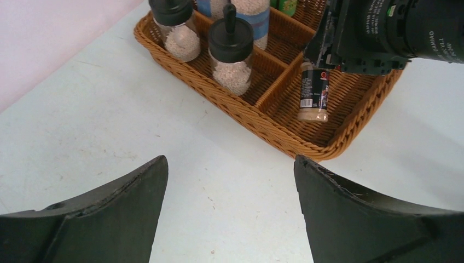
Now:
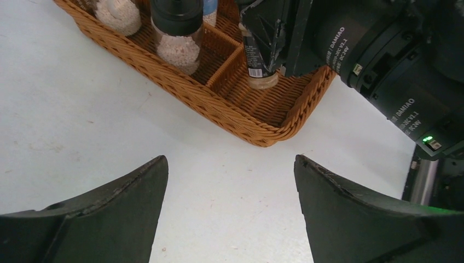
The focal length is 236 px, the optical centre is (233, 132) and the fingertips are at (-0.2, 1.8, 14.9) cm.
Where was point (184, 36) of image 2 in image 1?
[237, 62]
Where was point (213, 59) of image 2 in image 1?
[263, 79]
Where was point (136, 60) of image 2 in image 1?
[195, 83]
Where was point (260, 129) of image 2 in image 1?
[304, 148]
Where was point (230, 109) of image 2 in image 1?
[275, 128]
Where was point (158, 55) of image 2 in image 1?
[214, 79]
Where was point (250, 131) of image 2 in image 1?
[295, 149]
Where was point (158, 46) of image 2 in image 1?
[214, 71]
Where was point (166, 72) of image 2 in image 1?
[219, 94]
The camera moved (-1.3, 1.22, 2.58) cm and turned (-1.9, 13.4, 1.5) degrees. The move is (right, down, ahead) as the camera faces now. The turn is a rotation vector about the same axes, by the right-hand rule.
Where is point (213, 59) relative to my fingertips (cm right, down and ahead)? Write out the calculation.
Same point in image 1: (263, 79)
Lens distortion: small
Corrected for the turn = (263, 79) rotated by (1.9, -13.4, -1.5) degrees = (206, 71)
Disparity in y = 71 - 59 = 12 px
Pixels from centre = 71 - 132 = -61 px
Depth = (focal length · move down - pixels from centre · move ahead) / disparity = (236 · 1.22 - (-61) · 2.58) / 12 = (287.92 - (-157.38)) / 12 = 445.3 / 12 = 37.1 cm
Right of the camera = (x - centre x) · depth / focal length = (213 - 233) · 37.1 / 236 = -3.1 cm
Down from the camera = (y - centre y) · depth / focal length = (59 - 132) · 37.1 / 236 = -11.5 cm
From the fingertips = (right, down, depth) - fingertips = (-3.1, -11.5, 37.1) - (-0.2, 1.8, 14.9) = (-2.9, -13.3, 22.2) cm
Would closing now pinch that exact spot? no
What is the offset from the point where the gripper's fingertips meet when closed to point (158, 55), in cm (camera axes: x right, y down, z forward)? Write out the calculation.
Same point in image 1: (214, 79)
Lens distortion: small
Corrected for the turn = (214, 79) rotated by (1.9, -13.4, -1.5) degrees = (154, 69)
Disparity in y = 69 - 55 = 14 px
Pixels from centre = 69 - 132 = -63 px
Depth = (focal length · move down - pixels from centre · move ahead) / disparity = (236 · 1.22 - (-63) · 2.58) / 14 = (287.92 - (-162.54)) / 14 = 450.46 / 14 = 32.2 cm
Right of the camera = (x - centre x) · depth / focal length = (158 - 233) · 32.2 / 236 = -10.2 cm
Down from the camera = (y - centre y) · depth / focal length = (55 - 132) · 32.2 / 236 = -10.5 cm
From the fingertips = (right, down, depth) - fingertips = (-10.2, -10.5, 32.2) - (-0.2, 1.8, 14.9) = (-10.0, -12.3, 17.3) cm
Would closing now pinch that exact spot? no
